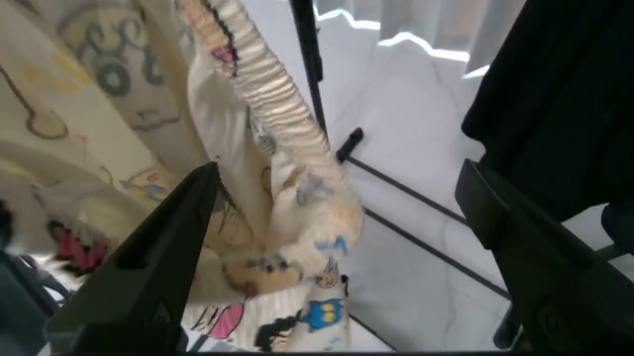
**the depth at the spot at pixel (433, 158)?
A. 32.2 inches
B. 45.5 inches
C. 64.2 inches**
B

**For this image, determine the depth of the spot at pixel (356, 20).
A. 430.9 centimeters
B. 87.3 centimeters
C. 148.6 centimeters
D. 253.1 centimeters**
C

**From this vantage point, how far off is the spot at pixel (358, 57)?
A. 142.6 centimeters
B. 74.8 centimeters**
A

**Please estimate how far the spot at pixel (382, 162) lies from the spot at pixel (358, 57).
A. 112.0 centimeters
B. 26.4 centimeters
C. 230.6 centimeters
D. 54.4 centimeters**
D

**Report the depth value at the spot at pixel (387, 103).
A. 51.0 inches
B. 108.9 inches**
A

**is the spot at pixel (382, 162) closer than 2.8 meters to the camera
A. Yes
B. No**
A

